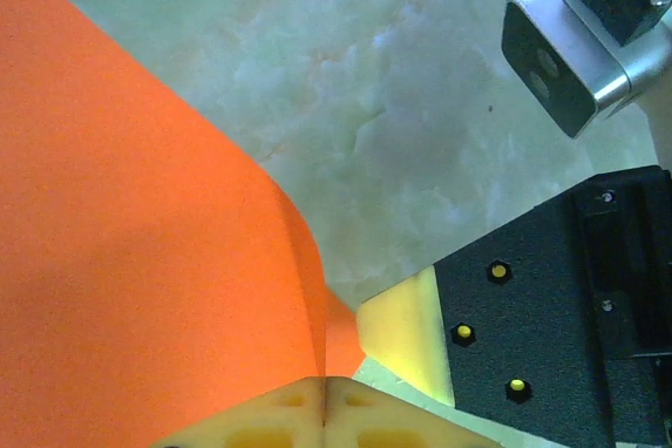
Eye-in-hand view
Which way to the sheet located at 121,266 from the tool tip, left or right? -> Should be left.
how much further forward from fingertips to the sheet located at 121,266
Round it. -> About 4 cm along the axis.
